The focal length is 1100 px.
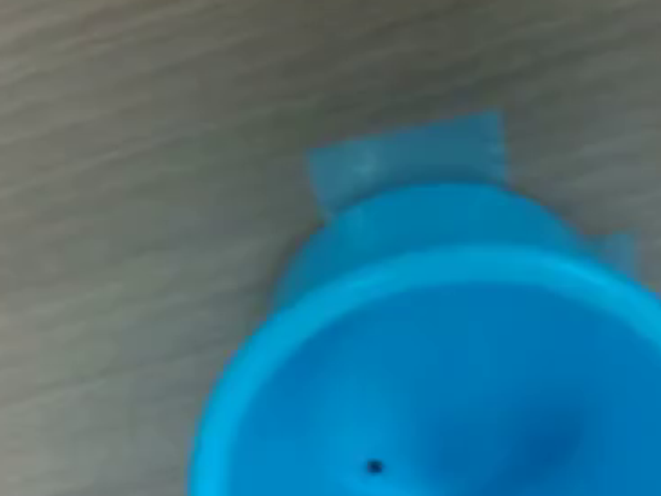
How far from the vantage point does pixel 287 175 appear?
25.6 cm

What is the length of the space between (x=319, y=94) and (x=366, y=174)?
0.02 metres

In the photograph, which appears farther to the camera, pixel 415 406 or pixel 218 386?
pixel 415 406

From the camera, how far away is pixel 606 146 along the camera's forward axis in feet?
0.83

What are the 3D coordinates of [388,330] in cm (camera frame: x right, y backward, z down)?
(1.4, -26.2, 2.0)

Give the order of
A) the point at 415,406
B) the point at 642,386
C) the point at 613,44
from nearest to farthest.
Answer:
the point at 642,386 < the point at 613,44 < the point at 415,406

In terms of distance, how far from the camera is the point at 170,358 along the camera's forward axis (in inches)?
10.68

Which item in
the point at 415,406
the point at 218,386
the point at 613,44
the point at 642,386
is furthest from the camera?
the point at 415,406

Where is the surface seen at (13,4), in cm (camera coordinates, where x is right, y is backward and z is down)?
(-7.0, -24.5, -5.3)

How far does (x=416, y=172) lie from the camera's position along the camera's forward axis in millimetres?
255

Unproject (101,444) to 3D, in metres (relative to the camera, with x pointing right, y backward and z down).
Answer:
(-0.059, -0.279, 0.051)

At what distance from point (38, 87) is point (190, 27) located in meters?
0.04

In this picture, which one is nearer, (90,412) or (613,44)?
(613,44)

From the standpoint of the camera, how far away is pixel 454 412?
0.886 ft

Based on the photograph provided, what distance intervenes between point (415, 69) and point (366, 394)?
0.08 m

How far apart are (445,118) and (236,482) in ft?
0.32

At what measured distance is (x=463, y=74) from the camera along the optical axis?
0.813ft

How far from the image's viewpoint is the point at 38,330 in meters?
0.27

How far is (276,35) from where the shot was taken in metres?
0.25

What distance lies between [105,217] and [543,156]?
10.2 centimetres

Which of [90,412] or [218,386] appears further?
[90,412]

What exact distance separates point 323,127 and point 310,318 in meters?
0.08

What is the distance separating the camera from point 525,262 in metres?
0.18
